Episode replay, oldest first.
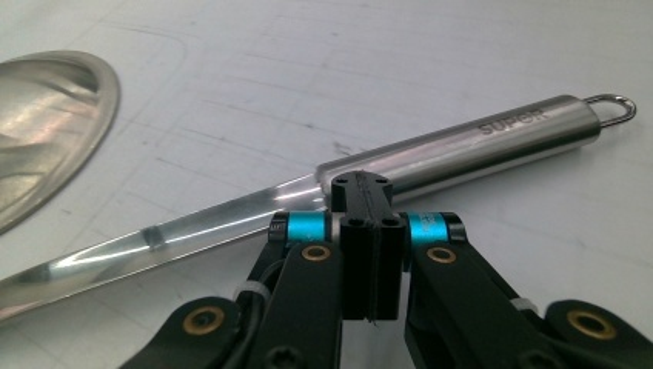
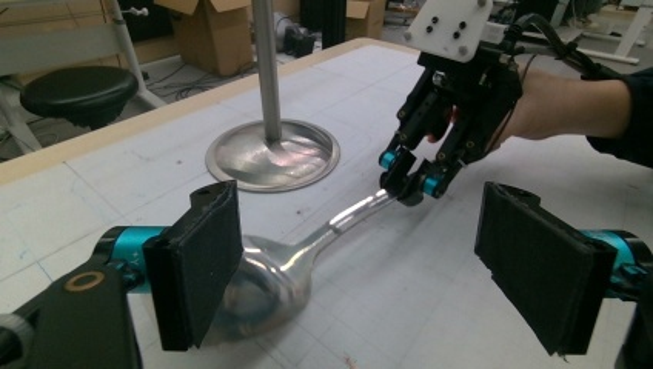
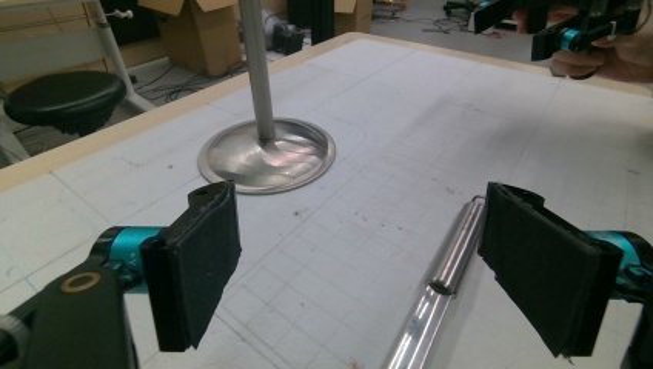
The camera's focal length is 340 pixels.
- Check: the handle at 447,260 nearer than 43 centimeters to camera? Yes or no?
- yes
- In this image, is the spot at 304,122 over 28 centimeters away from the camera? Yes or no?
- yes
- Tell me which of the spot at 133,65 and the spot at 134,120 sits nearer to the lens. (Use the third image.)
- the spot at 134,120
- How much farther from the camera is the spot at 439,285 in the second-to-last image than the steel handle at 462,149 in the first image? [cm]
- 12.6 centimeters
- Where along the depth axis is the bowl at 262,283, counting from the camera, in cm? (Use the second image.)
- 19.7 centimeters
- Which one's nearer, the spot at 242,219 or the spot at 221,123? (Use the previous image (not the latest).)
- the spot at 242,219
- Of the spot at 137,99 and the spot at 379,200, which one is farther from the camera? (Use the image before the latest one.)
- the spot at 137,99
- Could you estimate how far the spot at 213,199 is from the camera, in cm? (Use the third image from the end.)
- 13.5 centimeters
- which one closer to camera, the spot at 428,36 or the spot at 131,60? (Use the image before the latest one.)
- the spot at 428,36
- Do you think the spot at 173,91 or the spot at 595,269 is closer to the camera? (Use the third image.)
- the spot at 595,269
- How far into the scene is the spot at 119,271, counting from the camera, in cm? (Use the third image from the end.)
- 10.4 centimeters
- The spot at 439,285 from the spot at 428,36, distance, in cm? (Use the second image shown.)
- 17.7 centimeters
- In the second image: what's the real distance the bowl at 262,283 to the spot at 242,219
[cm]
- 10.8 centimeters
